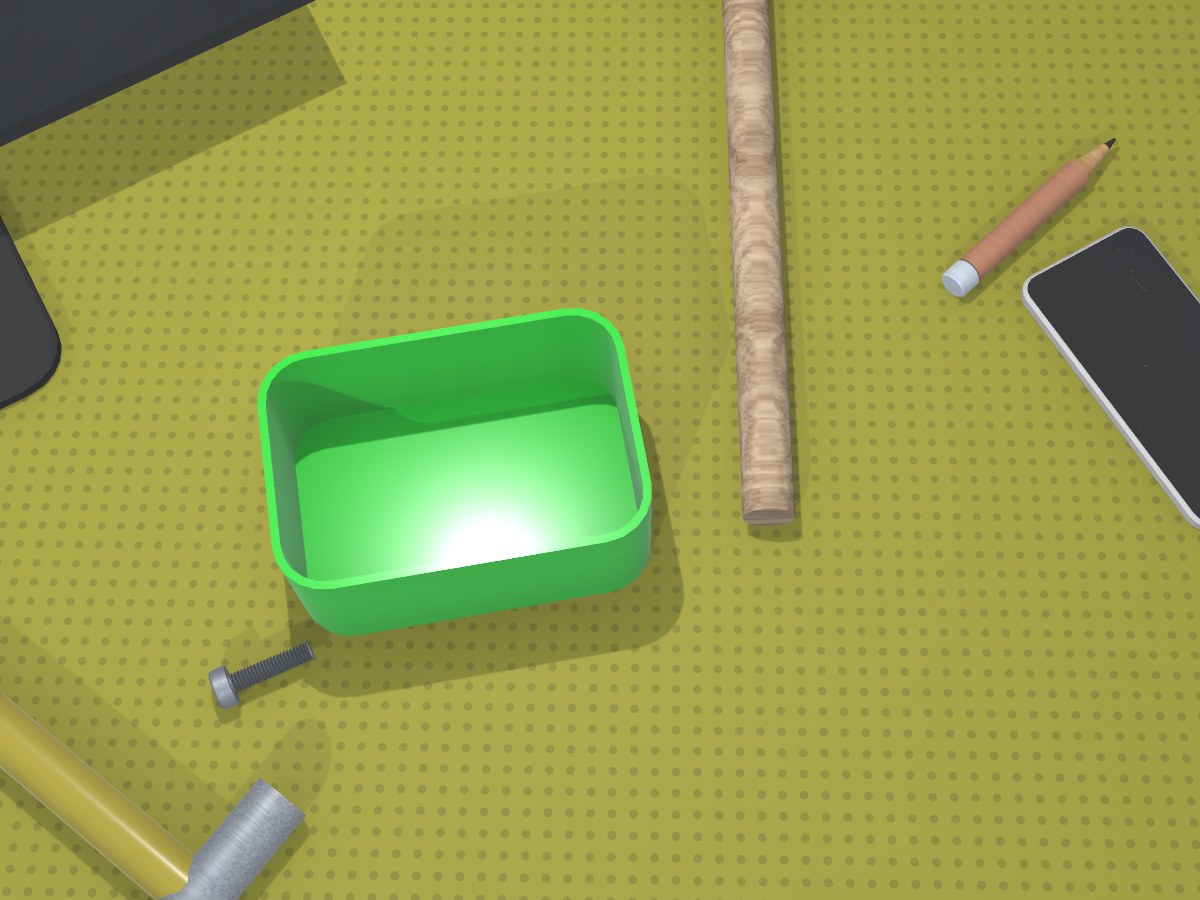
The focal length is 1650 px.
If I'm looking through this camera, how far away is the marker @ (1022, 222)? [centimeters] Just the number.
84
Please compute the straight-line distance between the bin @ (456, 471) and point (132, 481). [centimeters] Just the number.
16
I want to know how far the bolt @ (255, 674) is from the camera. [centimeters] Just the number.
76
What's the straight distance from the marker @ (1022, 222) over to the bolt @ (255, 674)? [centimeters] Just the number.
44
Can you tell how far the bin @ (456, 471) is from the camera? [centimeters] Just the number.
80
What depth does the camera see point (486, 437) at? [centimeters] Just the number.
81
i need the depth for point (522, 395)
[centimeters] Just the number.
82
